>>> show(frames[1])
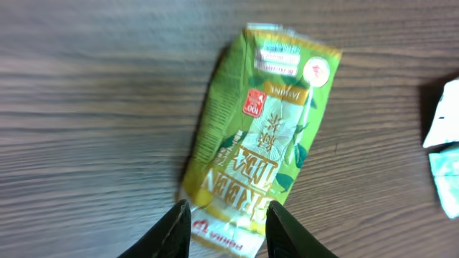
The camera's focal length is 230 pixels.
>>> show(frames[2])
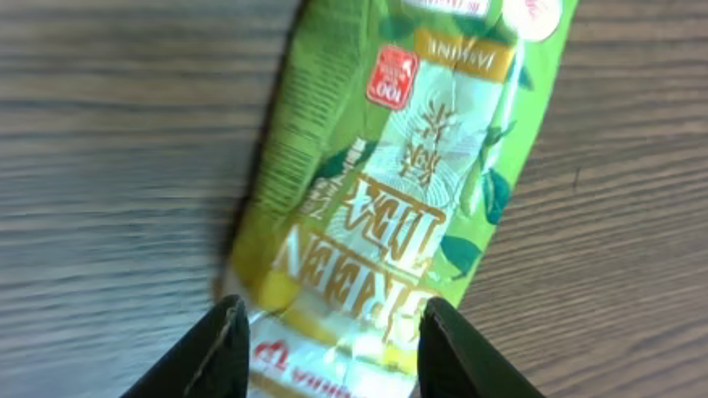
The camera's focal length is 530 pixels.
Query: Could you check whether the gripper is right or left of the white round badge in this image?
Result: left
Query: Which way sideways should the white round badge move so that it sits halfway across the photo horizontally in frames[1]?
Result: left
